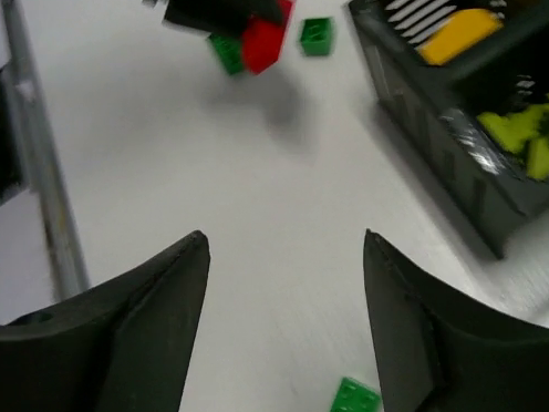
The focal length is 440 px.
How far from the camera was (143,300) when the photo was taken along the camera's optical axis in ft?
0.296

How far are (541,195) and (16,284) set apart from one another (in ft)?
1.709

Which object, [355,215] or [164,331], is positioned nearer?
[164,331]

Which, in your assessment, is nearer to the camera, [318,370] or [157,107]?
[318,370]

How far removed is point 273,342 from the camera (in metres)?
0.375

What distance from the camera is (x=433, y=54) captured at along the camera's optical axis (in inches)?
12.04

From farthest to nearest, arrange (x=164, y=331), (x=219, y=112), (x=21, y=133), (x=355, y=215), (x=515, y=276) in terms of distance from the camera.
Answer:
(x=21, y=133) → (x=219, y=112) → (x=355, y=215) → (x=515, y=276) → (x=164, y=331)

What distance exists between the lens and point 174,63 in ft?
1.733

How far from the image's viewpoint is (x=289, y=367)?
0.364 m

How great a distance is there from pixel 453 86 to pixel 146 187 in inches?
13.39

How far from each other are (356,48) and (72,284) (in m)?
0.389

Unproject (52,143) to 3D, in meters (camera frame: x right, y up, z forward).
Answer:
(-0.279, 0.079, 0.562)

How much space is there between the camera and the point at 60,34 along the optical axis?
63.3 centimetres

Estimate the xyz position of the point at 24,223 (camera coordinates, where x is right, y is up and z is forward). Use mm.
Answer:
(-292, -20, 527)

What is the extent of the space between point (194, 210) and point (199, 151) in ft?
0.221

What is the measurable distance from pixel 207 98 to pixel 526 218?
1.201 feet

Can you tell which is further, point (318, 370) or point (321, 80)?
point (321, 80)

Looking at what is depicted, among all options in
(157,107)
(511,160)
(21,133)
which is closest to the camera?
(511,160)

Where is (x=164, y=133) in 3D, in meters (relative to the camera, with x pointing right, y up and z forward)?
(-0.124, 0.082, 0.498)

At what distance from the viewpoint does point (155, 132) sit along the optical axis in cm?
50.3

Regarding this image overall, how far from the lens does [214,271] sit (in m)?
0.418

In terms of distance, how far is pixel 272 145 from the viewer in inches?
17.28

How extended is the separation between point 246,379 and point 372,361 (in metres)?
0.109
